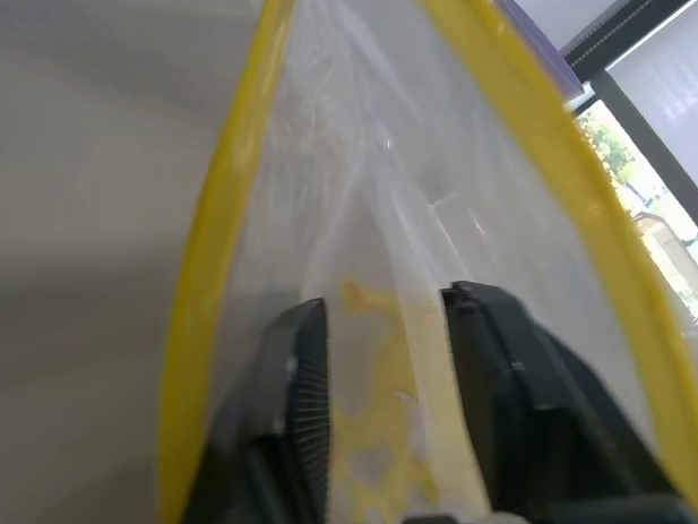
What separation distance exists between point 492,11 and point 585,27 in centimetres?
72.1

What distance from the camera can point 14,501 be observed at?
7.0cm

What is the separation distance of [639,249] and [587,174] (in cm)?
2.6

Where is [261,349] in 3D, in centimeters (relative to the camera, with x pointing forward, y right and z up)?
(7.8, -1.5, -1.5)

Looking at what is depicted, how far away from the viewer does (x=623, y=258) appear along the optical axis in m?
0.127

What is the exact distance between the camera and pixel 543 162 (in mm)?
150

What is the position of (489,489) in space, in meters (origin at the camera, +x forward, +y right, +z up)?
(0.072, 0.023, -0.037)

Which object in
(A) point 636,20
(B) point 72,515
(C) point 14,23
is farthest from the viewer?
(A) point 636,20

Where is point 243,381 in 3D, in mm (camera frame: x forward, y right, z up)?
(72, -17, -19)

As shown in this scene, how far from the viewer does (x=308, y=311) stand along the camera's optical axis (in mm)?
87

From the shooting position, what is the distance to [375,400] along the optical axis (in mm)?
116

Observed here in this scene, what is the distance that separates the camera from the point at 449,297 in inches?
3.54

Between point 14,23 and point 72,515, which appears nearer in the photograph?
point 72,515

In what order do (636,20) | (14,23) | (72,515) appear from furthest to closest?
(636,20) > (14,23) > (72,515)

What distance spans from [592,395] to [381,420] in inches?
2.35

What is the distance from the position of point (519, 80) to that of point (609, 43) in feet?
2.304

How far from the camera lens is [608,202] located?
4.94 inches

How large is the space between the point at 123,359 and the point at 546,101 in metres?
0.135

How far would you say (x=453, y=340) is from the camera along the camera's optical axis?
0.286ft

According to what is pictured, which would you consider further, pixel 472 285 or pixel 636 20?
pixel 636 20

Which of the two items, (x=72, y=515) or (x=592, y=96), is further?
(x=592, y=96)

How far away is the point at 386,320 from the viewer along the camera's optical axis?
139 mm
